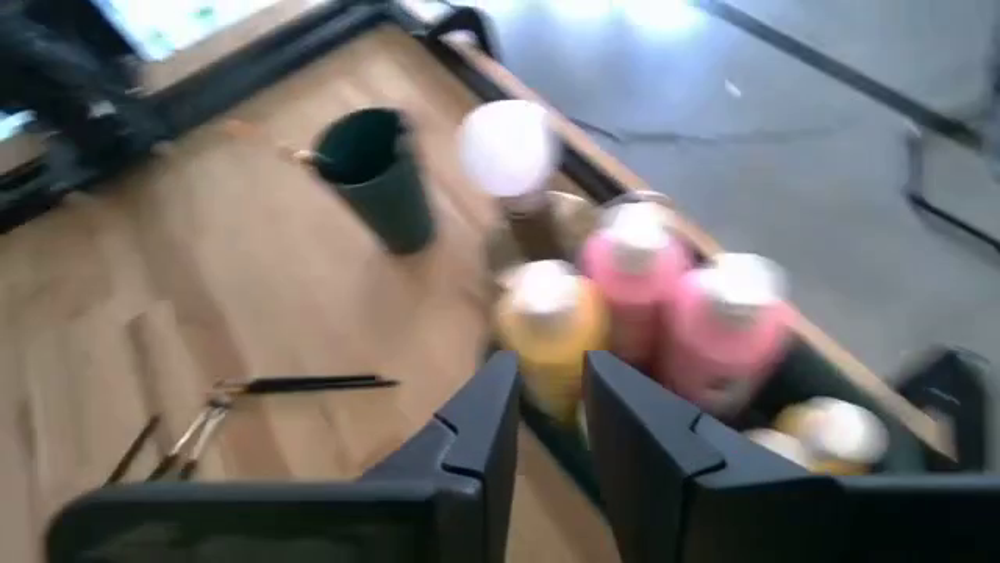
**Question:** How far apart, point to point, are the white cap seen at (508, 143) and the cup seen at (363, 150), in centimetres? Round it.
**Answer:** About 16 centimetres.

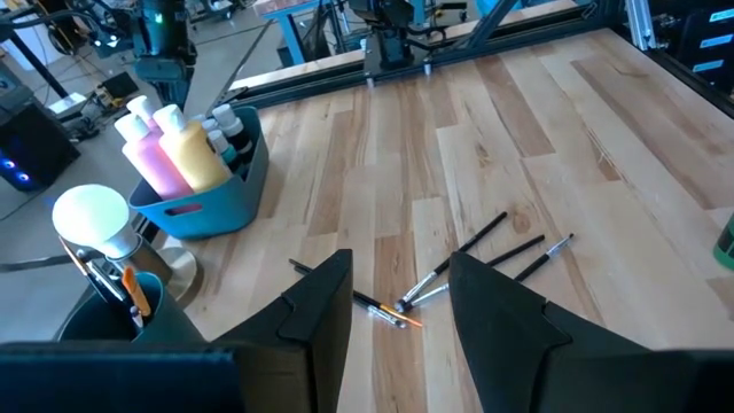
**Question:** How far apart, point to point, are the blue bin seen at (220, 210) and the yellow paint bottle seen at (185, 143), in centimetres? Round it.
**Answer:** About 9 centimetres.

